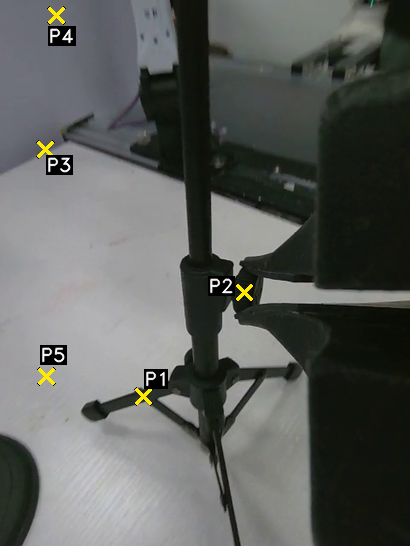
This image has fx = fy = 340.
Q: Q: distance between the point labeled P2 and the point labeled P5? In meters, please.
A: 0.26 meters
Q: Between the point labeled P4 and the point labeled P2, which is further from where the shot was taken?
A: The point labeled P4
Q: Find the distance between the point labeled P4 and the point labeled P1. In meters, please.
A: 0.74 meters
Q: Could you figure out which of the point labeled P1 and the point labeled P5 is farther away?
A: The point labeled P5
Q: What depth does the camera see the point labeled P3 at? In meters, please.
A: 0.71 meters
